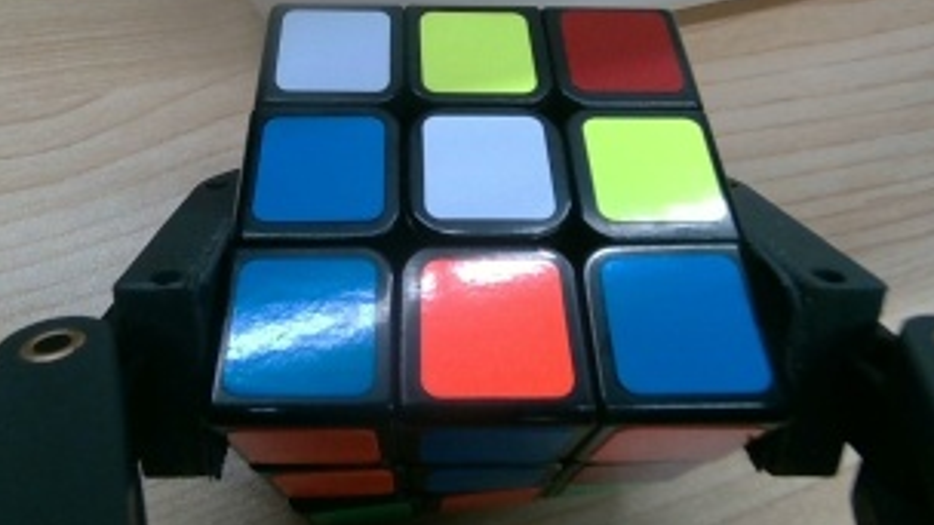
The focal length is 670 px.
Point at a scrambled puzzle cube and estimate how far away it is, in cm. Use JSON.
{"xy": [493, 345], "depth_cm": 6.9}
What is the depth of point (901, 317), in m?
0.13
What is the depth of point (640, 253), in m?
0.08
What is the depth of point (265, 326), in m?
0.07
